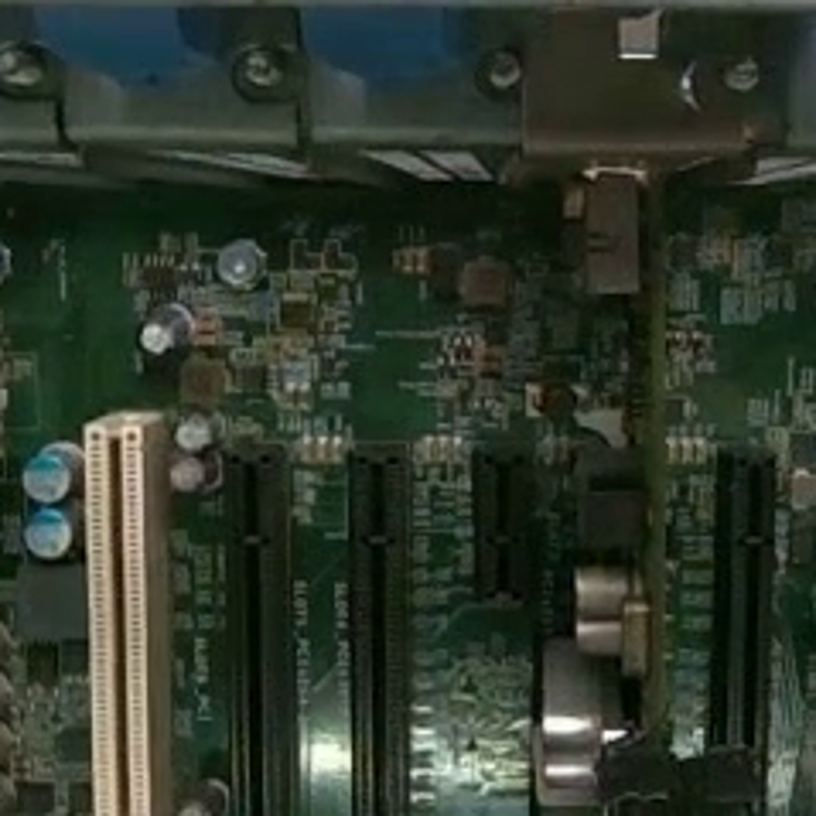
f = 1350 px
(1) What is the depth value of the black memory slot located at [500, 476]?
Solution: Around 9 in.
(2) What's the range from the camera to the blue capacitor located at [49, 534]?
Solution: Around 9 in.
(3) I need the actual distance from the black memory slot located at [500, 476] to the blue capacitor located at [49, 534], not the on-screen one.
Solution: Around 3 in.
